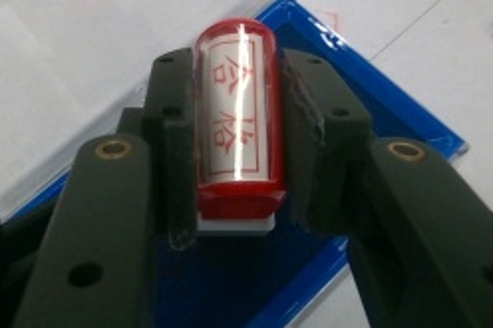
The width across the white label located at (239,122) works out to 1.5 cm.
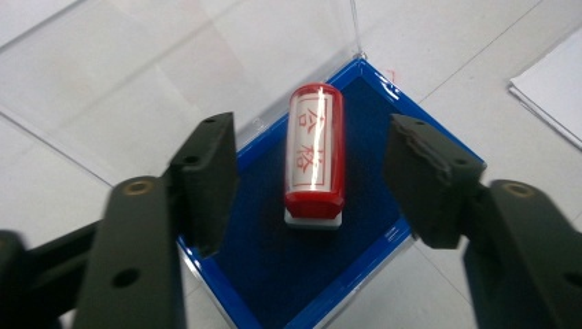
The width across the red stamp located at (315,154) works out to 2.1 cm.
